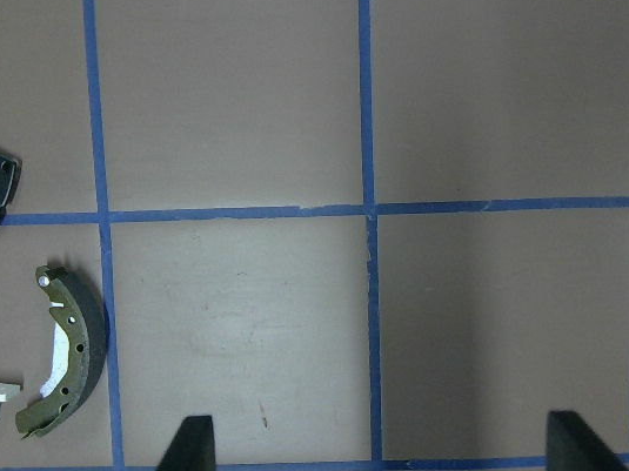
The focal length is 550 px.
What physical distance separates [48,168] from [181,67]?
0.491ft

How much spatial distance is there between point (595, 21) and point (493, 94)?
10.7 centimetres

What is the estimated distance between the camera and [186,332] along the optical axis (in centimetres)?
50.3

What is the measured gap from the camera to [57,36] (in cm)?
48.3

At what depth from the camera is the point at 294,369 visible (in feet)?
1.65

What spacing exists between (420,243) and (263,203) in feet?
0.47

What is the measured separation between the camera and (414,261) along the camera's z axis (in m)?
0.49

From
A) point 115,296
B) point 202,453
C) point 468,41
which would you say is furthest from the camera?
point 115,296

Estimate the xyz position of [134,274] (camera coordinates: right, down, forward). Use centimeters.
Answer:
(-16.2, 3.5, 50.0)

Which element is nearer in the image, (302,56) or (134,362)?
(302,56)

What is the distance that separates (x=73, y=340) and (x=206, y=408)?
13.3cm

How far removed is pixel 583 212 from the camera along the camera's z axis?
47.7 cm

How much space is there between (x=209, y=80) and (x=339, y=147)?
12.8cm

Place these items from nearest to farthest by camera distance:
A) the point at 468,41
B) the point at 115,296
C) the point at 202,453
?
1. the point at 202,453
2. the point at 468,41
3. the point at 115,296

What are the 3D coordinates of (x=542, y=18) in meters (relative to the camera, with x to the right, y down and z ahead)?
(0.197, -0.188, 0.463)

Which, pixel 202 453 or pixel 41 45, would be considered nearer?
pixel 202 453

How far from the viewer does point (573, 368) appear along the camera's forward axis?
1.609 feet

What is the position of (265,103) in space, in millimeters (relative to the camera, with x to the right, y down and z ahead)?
(-43, -116, 480)

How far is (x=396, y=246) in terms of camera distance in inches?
19.16

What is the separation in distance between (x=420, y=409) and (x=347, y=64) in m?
0.32

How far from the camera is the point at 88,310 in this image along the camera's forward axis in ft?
1.60

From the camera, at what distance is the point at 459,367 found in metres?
0.49
